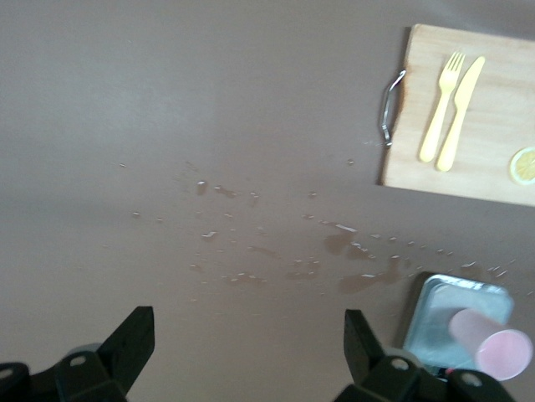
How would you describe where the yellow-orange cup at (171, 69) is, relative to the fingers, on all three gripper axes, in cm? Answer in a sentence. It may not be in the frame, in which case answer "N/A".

N/A

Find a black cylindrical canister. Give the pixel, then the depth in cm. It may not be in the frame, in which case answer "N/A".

N/A

